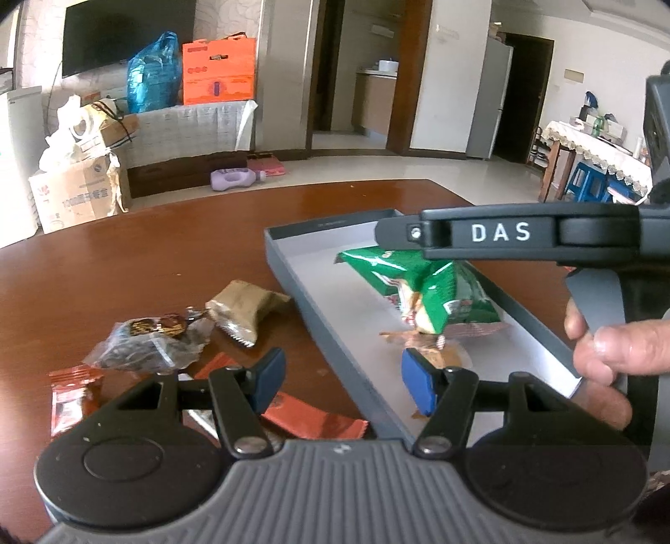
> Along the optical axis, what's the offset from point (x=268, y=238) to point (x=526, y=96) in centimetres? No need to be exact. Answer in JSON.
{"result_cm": 312}
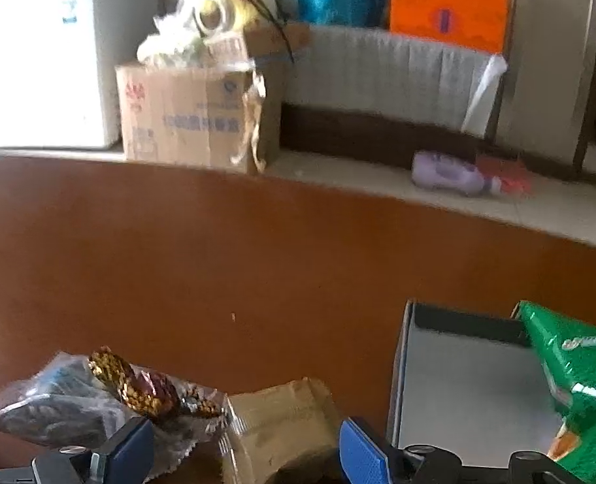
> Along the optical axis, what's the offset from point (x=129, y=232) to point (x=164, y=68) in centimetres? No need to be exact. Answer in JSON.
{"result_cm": 111}
